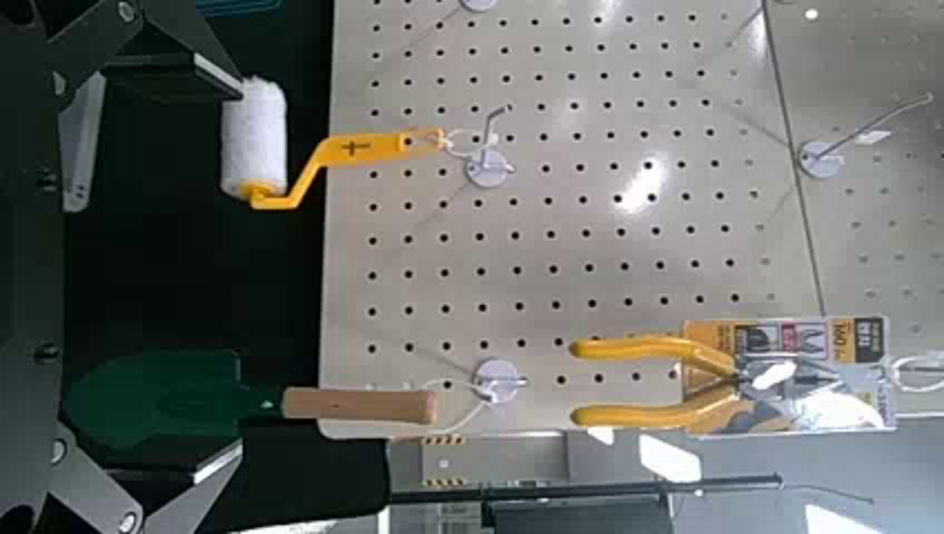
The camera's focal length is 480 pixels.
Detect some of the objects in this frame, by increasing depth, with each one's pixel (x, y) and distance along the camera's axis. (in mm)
yellow handled pliers: [704, 403]; 283 mm
white pegboard: [878, 225]; 394 mm
metal pegboard hook: [486, 165]; 399 mm
white pegboard: [653, 188]; 401 mm
metal pegboard hook: [820, 159]; 404 mm

